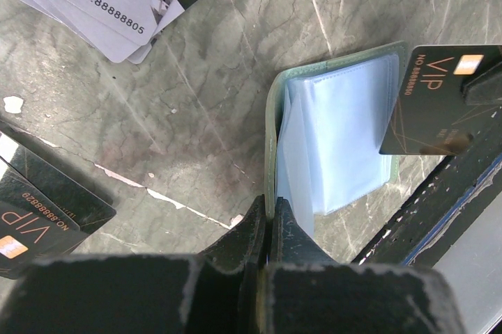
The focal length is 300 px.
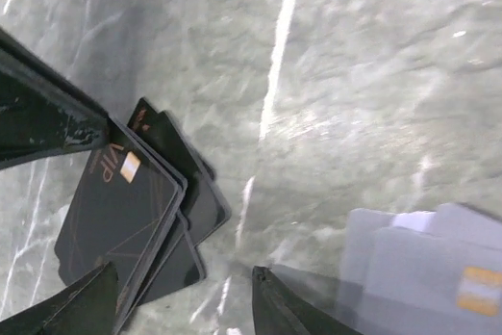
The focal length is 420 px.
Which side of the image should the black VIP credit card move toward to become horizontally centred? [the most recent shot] Right.
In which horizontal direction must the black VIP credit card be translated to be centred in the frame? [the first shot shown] Left.
